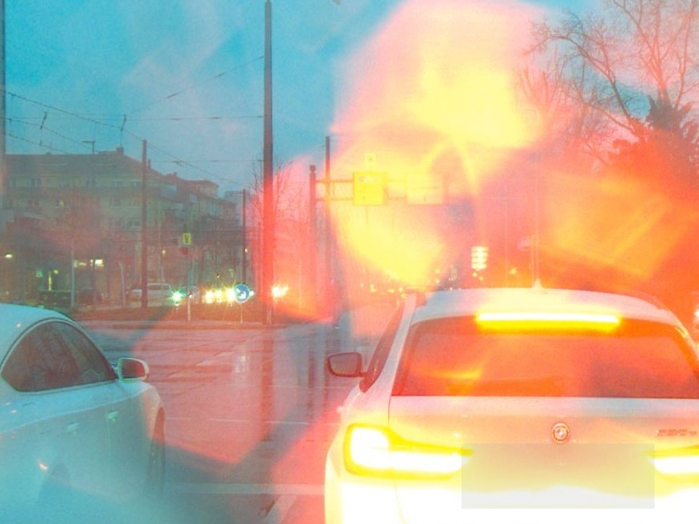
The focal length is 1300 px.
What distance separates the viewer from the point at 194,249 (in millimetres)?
49233

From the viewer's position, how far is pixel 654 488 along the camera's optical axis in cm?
477

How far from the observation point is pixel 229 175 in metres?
45.0

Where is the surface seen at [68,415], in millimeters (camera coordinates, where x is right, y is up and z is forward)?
(-1329, -697, 6306)

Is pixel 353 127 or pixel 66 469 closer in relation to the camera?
pixel 66 469

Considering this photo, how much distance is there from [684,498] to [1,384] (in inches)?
117

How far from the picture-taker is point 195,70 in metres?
44.5

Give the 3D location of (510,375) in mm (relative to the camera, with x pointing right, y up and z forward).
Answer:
(610, -410, 4896)

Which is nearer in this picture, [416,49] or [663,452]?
[663,452]

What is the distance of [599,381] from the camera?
4836mm

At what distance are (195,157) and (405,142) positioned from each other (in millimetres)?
25896

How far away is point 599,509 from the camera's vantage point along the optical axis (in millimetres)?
4800

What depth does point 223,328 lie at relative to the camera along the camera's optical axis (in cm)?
4499

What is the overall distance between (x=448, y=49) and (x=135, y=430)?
204 feet

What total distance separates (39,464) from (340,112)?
210ft

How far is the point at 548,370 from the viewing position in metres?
4.86

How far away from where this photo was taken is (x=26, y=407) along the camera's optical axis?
590cm

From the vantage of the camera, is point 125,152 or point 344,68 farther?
point 344,68

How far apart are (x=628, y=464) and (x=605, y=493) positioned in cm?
13

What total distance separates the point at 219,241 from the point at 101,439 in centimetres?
4282

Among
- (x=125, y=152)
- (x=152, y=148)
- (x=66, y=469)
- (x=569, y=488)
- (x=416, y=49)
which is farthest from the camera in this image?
(x=416, y=49)

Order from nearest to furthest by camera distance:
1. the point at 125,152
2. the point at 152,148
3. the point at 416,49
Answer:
the point at 152,148 < the point at 125,152 < the point at 416,49

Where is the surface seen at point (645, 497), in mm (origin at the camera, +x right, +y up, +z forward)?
(1103, -840, 4770)
